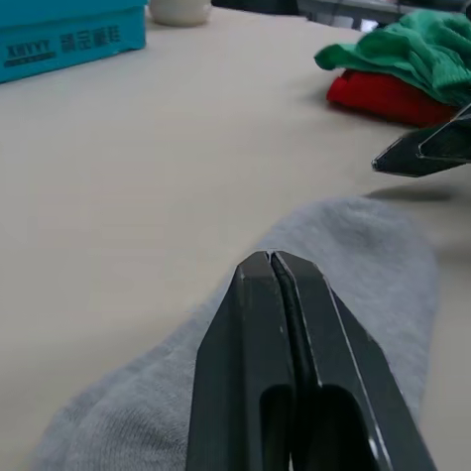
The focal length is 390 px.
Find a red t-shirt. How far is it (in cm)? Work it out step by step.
Position in the image: (386, 93)
Edge pixels: (385, 118), (395, 78)
Size in pixels = √((395 - 385)² + (118 - 78)²) = 41 px
True size ≈ 3.3 cm
Depth = focal length · true size / size in pixels = 390 · 3.3 / 41 = 31.4 cm
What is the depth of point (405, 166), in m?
0.21
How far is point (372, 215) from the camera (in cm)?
18.2
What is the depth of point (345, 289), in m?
0.14
